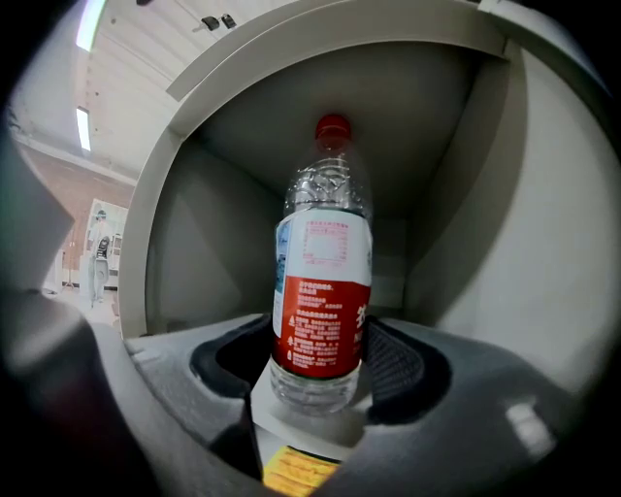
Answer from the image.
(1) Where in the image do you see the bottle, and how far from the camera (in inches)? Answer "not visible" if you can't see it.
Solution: (322, 282), 3 in
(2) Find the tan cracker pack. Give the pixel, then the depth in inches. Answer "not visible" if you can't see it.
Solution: not visible
